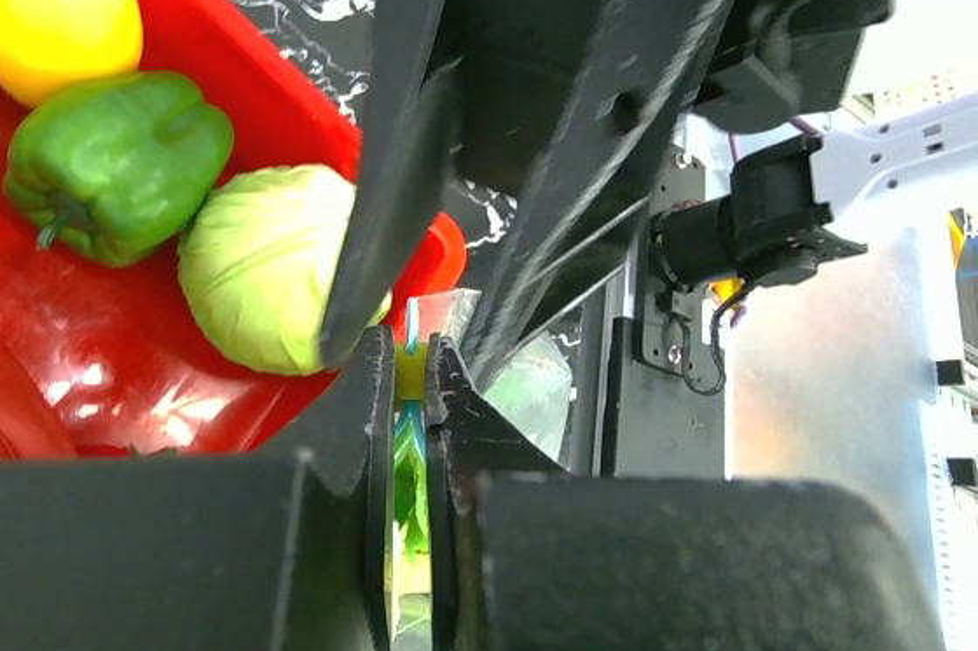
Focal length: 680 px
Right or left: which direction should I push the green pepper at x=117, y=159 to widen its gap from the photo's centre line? left
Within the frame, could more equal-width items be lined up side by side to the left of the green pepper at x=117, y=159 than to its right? no
